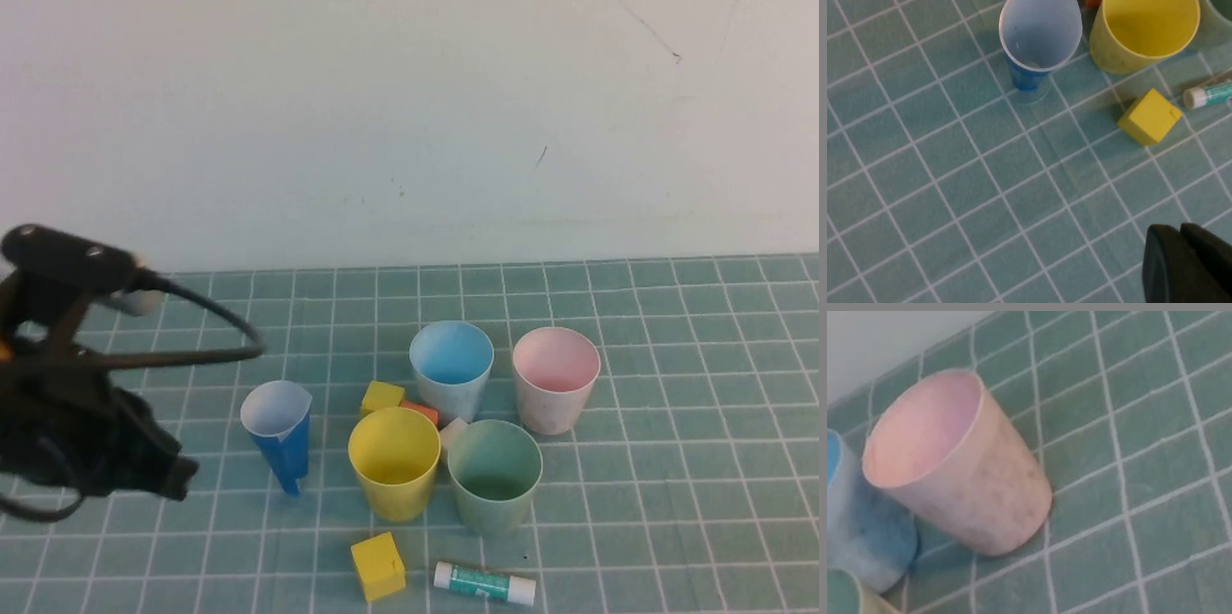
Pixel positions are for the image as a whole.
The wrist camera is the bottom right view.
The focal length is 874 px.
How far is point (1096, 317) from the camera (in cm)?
54.5
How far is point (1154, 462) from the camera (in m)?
0.440
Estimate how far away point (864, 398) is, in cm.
65.0
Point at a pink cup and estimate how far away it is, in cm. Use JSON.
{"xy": [958, 462], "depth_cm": 41.0}
